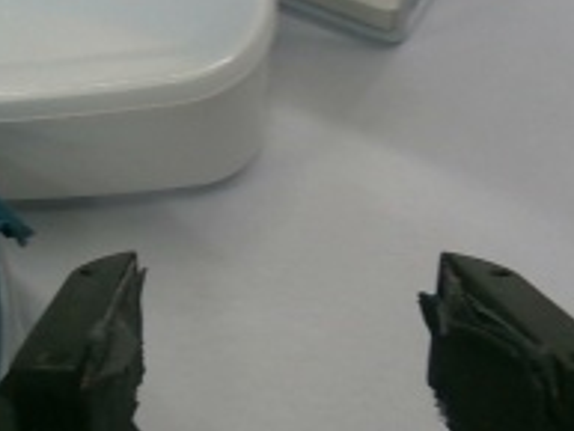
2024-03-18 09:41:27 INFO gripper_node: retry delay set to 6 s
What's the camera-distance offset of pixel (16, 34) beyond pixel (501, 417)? 3.8 in
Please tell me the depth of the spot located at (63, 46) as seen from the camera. 6.9 in
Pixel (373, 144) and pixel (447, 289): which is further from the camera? pixel (373, 144)
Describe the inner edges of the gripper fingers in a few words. Rough, jagged and worn
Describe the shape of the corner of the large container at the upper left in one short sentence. The container's corner is smoothly rounded.
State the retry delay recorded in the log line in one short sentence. The retry delay was set to 6 s.
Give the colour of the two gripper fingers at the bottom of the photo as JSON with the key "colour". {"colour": "black"}
